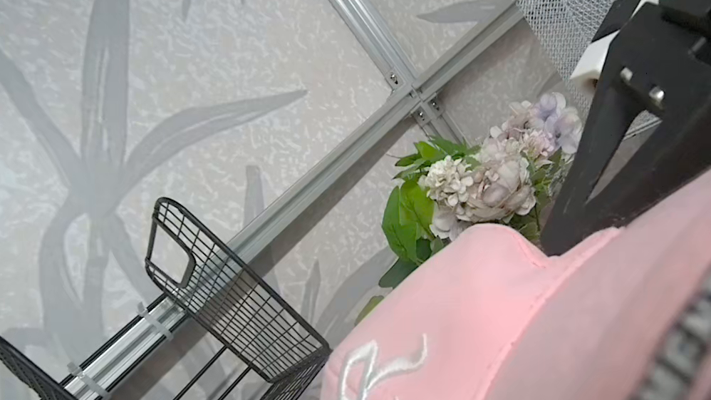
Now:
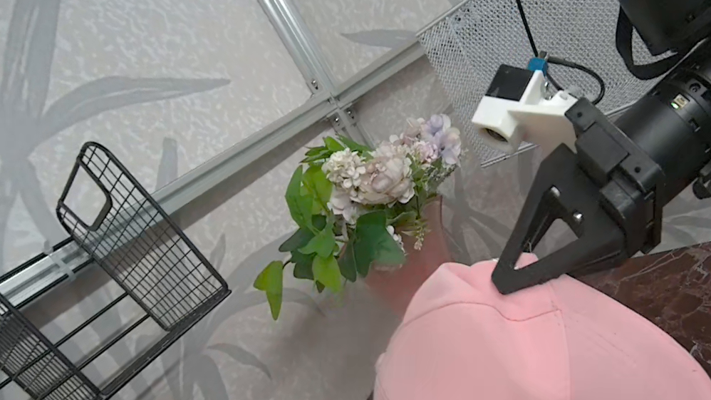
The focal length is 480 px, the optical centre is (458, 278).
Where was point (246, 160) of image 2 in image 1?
[332, 176]
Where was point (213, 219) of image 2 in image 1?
[304, 246]
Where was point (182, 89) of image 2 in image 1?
[258, 109]
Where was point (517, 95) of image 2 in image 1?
moved
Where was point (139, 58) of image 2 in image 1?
[213, 84]
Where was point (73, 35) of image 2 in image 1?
[145, 71]
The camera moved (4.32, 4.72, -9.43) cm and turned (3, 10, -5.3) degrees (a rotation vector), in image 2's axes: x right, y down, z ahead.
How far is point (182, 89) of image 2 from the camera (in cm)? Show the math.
Match in image 1: (258, 109)
Lens distortion: small, but non-square pixels can throw off triangulation
Depth by eye: about 66.2 cm
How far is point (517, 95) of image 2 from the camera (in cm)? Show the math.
Match in image 1: it moved, so can't triangulate
Depth by eye: about 31.9 cm
